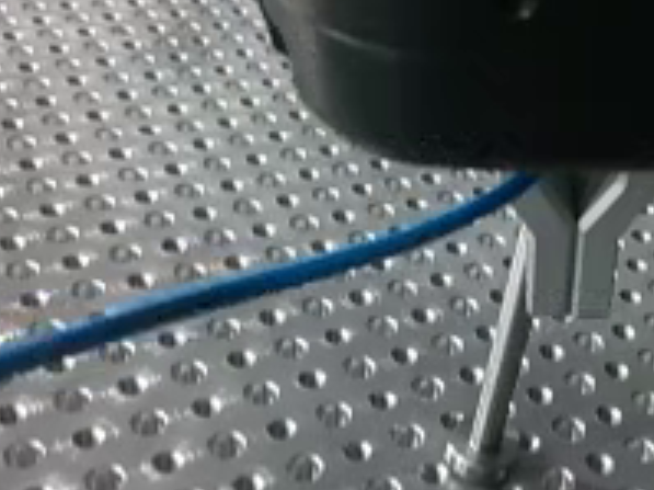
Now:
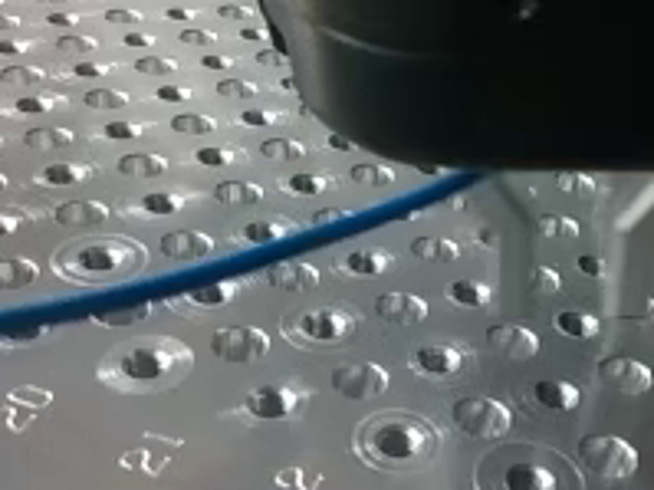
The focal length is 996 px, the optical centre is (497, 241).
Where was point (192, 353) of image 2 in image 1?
out of view
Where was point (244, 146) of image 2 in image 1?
[116, 424]
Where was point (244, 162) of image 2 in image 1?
[114, 443]
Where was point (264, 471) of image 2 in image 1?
out of view
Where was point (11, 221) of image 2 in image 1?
out of view
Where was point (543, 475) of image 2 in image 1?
out of view
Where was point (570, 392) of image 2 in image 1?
out of view
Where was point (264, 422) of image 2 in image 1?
out of view
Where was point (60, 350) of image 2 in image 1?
out of view
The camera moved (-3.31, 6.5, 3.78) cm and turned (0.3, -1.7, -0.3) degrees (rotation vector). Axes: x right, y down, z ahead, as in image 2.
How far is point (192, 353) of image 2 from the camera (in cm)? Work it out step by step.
In image 1: out of view, so can't triangulate
Depth by eye ≈ 15.4 cm
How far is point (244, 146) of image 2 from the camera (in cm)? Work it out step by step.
In image 1: (116, 424)
Lens distortion: small
Without the rotation = (116, 424) rotated by (-0.3, 1.7, 0.3) degrees = (148, 425)
Parallax in y = 425 - 146 = 279 px
Pixels from centre = 425 - 241 = 184 px
Depth = (focal length · move down - pixels from centre · move ahead) / parallax = (996 · 6.5 - 184 · 3.78) / 279 = (6474 - 695.52) / 279 = 5778.48 / 279 = 20.7 cm
